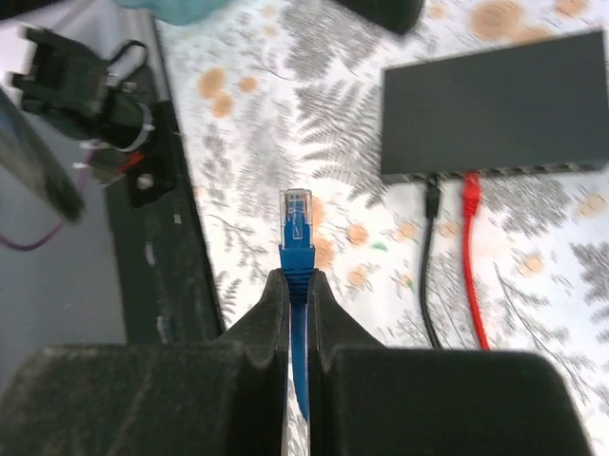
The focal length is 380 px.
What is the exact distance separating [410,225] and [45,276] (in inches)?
19.06

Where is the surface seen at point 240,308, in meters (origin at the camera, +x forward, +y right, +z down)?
(0.365, -0.063, 0.074)

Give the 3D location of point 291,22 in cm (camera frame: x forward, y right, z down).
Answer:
(41.3, -1.5, -23.4)

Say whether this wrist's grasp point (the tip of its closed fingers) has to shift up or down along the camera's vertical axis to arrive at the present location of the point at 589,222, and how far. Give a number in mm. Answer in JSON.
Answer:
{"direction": "up", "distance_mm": 26}

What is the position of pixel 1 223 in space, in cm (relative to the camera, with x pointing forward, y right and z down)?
(57.4, -47.1, -1.3)

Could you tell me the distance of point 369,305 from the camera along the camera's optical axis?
31.4 centimetres

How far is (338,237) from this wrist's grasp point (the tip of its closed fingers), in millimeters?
192

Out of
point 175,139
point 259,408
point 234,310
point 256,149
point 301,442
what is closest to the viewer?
point 259,408

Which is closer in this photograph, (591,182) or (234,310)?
(591,182)

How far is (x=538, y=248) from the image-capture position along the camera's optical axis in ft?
0.892

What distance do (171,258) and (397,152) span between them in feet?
0.874

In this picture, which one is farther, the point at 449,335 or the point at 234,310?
the point at 234,310

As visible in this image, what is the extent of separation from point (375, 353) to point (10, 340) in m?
0.638

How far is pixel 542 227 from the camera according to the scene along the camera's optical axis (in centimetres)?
27.3

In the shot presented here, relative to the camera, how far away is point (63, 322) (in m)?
0.468

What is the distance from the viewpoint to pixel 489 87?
284 millimetres

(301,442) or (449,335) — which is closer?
(449,335)

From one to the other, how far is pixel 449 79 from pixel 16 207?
624 millimetres

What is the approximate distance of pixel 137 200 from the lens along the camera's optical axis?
45.3 cm

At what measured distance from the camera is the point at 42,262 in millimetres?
511

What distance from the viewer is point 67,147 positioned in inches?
21.34

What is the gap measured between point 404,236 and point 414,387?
0.291m

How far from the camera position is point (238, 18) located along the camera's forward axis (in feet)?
1.472

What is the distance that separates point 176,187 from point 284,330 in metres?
0.379

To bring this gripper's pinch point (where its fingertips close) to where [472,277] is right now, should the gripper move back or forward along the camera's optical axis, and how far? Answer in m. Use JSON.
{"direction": "forward", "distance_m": 0.130}

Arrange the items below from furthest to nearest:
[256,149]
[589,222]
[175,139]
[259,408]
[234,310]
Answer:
[175,139]
[256,149]
[234,310]
[589,222]
[259,408]

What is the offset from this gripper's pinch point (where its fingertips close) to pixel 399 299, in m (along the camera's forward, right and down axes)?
(0.156, 0.078, 0.036)
